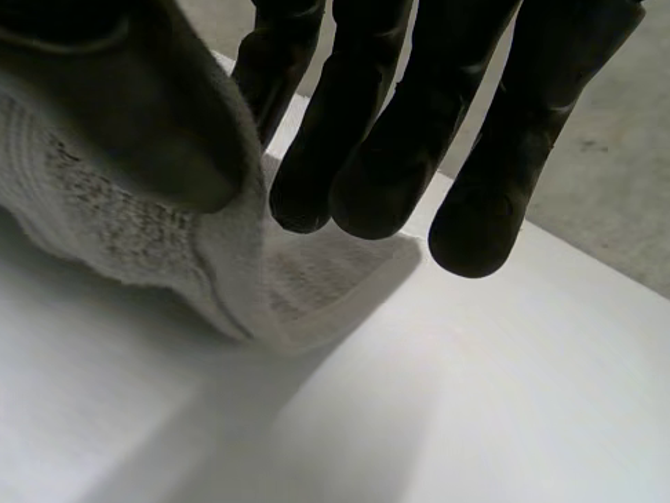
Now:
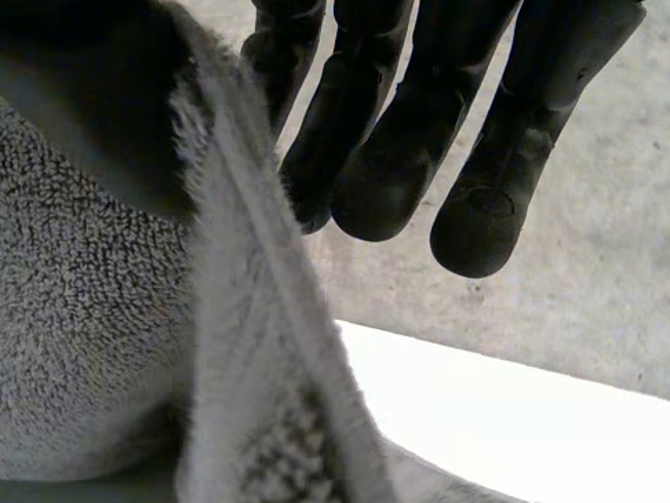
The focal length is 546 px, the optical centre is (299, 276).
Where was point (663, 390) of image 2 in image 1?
[546, 222]
